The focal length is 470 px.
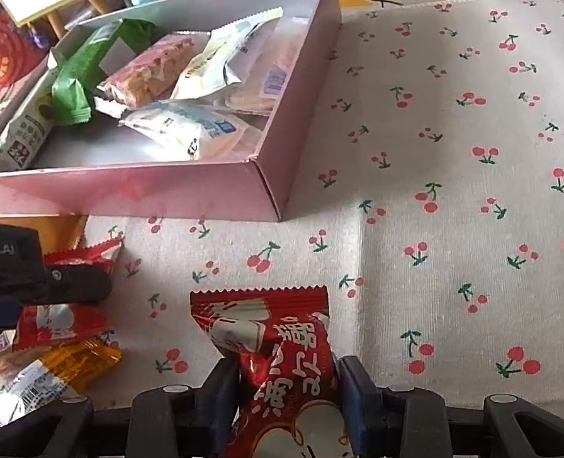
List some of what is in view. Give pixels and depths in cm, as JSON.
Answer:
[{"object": "cherry-print cloth", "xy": [541, 199], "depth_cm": 19.9}]

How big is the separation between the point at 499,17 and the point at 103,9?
3.839 feet

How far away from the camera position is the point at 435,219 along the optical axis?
21.2 centimetres

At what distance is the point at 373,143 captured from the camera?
0.250 metres

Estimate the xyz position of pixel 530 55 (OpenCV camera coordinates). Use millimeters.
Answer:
(158, -113, 256)

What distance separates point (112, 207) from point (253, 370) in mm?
188

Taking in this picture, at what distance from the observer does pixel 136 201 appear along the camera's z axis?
0.844 feet

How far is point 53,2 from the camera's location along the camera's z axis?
108.8 centimetres

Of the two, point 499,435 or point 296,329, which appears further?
point 296,329

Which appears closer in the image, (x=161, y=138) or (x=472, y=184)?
(x=472, y=184)

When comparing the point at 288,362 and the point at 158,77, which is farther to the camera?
the point at 158,77

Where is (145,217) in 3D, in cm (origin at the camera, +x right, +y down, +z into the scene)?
(-8.1, -0.7, 27.1)

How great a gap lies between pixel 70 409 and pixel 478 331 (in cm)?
15.3

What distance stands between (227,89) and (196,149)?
0.044 metres

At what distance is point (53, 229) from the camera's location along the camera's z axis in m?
0.279

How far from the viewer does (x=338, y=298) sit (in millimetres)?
203

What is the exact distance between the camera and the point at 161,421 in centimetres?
7.7

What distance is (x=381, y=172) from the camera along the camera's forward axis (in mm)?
237
